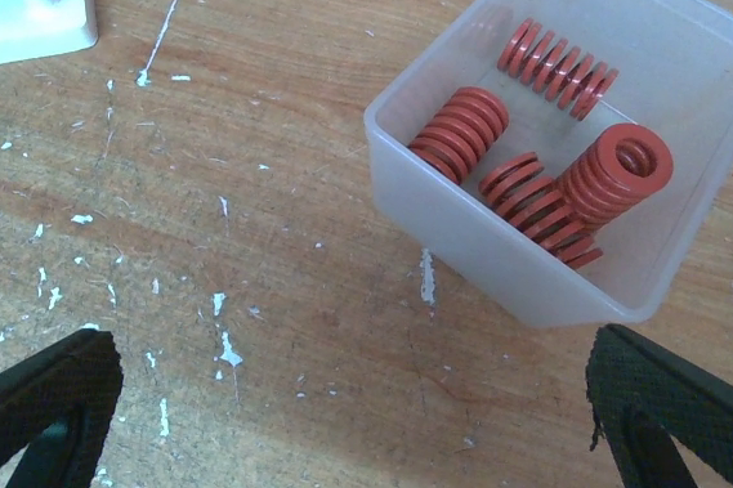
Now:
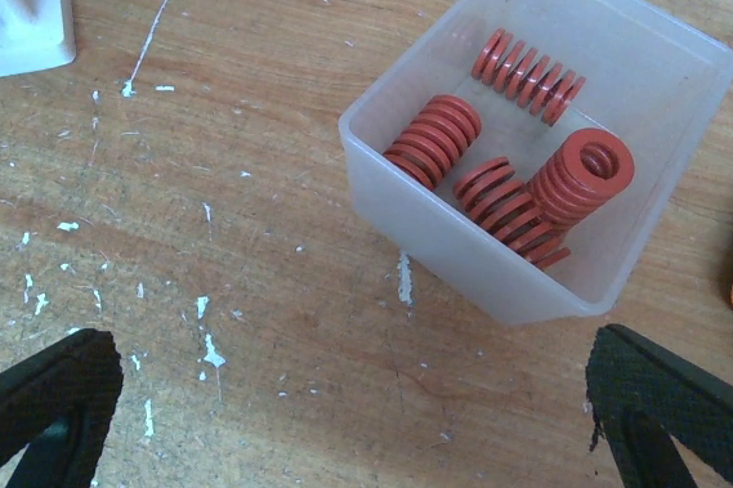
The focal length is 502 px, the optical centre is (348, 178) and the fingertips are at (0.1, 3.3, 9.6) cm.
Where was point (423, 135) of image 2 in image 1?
[448, 129]
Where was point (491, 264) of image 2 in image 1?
[519, 263]
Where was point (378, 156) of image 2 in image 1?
[404, 149]
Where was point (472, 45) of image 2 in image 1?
[498, 36]
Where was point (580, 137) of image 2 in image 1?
[615, 132]
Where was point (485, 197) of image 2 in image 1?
[513, 194]
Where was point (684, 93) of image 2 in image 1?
[726, 87]
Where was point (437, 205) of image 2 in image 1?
[464, 200]
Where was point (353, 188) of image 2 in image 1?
[376, 183]
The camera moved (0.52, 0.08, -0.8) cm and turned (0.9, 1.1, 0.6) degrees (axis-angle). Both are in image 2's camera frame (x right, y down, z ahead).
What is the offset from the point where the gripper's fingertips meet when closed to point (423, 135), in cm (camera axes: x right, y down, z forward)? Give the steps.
Match in image 1: (448, 129)
Lens distortion: small
Corrected for the turn = (448, 129) rotated by (-0.9, -1.1, -0.6) degrees = (437, 136)
Shift in x = 437 - 423 = 14 px
Pixels from centre = 437 - 348 = 89 px
Depth = (focal length * move right - pixels from centre * move ahead) / shift = (502 * 0.52 - 89 * (-0.8)) / 14 = (261.04 - (-71.2)) / 14 = 332.24 / 14 = 23.7 cm
Right of the camera = (x - centre x) * depth / focal length = (423 - 348) * 23.7 / 502 = 3.5 cm
Down from the camera = (y - centre y) * depth / focal length = (135 - 178) * 23.7 / 502 = -2.0 cm
From the fingertips = (right, down, depth) - fingertips = (3.5, -2.0, 23.7) - (0.1, 3.3, 9.6) = (3.4, -5.3, 14.1) cm
Between the fingers? no
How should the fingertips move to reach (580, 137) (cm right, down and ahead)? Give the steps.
Match in image 1: (615, 132)
Lens distortion: small
Corrected for the turn = (615, 132) rotated by (-0.9, -1.1, -0.6) degrees = (602, 138)
Shift in x = 602 - 580 = 22 px
Pixels from centre = 602 - 348 = 254 px
Depth = (focal length * move right - pixels from centre * move ahead) / shift = (502 * 0.52 - 254 * (-0.8)) / 22 = (261.04 - (-203.2)) / 22 = 464.24 / 22 = 21.1 cm
Right of the camera = (x - centre x) * depth / focal length = (580 - 348) * 21.1 / 502 = 9.8 cm
Down from the camera = (y - centre y) * depth / focal length = (137 - 178) * 21.1 / 502 = -1.7 cm
From the fingertips = (right, down, depth) - fingertips = (9.8, -1.7, 21.1) - (0.1, 3.3, 9.6) = (9.7, -5.0, 11.5) cm
Between the fingers? no
